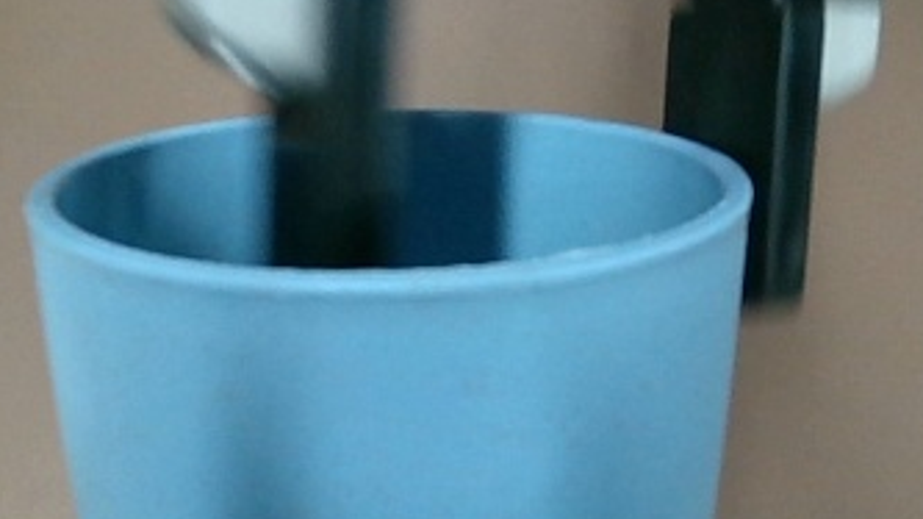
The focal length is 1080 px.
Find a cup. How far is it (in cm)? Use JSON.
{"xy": [397, 481], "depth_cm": 8.9}
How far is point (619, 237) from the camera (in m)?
0.14
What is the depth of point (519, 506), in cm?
9.3
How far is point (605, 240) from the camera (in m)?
0.14
